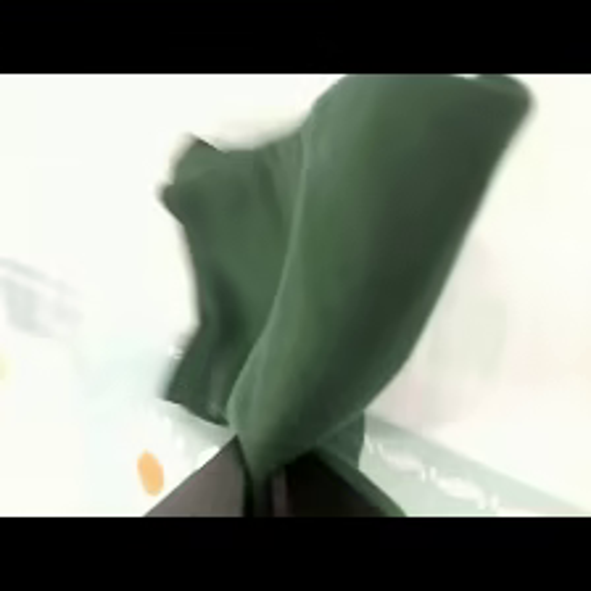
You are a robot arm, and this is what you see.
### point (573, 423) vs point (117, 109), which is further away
point (117, 109)

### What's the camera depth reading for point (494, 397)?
31.0cm

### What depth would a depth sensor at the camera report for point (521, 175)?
28.6cm

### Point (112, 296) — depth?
56.0cm

